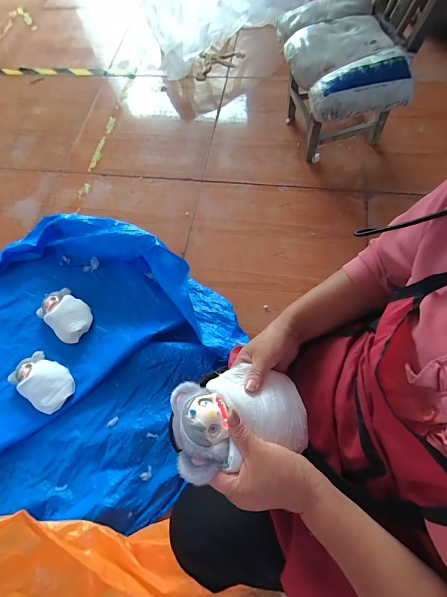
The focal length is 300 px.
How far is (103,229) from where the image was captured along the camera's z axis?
37.92 inches

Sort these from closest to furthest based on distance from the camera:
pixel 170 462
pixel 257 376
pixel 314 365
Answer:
pixel 257 376 → pixel 314 365 → pixel 170 462

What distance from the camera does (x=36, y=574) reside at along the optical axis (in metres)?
0.565

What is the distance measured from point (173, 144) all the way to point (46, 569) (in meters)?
1.348

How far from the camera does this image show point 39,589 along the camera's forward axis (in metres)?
0.560

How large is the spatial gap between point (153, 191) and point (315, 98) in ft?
2.062

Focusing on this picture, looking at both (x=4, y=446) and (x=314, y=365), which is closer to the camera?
(x=314, y=365)

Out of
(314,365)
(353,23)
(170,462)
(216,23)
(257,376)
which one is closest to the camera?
(257,376)

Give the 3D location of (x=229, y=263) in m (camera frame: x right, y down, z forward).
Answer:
(0.021, -0.115, 0.994)

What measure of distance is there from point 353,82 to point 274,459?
0.944m

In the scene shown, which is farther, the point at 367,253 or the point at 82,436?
the point at 82,436

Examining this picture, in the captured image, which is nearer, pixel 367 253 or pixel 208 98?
pixel 367 253

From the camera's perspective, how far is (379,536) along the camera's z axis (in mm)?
297

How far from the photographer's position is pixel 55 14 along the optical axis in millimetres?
1607

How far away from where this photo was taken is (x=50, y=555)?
59.3cm

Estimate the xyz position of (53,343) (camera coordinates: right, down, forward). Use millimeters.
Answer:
(-526, 141, 930)

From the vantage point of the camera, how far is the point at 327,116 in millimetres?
831

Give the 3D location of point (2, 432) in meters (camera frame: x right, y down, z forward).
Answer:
(-0.599, 0.363, 0.814)

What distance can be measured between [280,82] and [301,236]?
79.4cm

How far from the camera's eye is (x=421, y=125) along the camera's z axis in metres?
1.145

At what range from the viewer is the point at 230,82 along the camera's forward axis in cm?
139.2

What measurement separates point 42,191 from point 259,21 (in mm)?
1282

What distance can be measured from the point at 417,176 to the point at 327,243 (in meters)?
0.421
